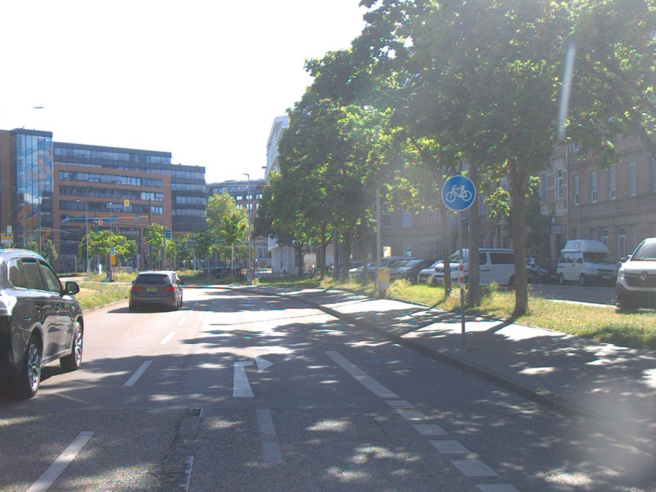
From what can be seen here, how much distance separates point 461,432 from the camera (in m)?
7.54

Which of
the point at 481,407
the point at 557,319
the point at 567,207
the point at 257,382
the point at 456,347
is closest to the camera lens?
the point at 481,407

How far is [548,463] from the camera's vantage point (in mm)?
6484

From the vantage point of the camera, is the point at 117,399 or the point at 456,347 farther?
the point at 456,347

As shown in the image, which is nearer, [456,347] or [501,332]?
[456,347]

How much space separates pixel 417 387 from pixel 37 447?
17.8 ft

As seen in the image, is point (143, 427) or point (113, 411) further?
point (113, 411)

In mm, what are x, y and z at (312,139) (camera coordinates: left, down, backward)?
(906, -5671, -44456)

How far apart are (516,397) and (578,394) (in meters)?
0.74

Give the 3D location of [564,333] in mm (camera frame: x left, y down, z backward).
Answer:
(-4668, 1643, -15912)

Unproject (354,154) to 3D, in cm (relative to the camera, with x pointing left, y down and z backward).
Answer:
(-138, -456, -4169)

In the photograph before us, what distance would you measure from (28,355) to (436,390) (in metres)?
5.12

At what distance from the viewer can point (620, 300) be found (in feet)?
69.2

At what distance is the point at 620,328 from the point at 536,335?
1526mm

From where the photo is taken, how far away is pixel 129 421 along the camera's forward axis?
313 inches

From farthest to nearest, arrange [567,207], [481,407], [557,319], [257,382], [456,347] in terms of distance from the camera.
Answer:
[567,207] > [557,319] > [456,347] > [257,382] > [481,407]

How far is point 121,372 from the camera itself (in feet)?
38.5

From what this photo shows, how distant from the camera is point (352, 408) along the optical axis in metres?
8.67

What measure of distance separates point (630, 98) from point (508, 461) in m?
9.83

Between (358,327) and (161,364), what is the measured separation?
31.9 ft

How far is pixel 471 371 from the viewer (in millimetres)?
12143

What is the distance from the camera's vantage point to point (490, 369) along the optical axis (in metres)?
11.6

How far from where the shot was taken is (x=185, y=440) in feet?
23.2
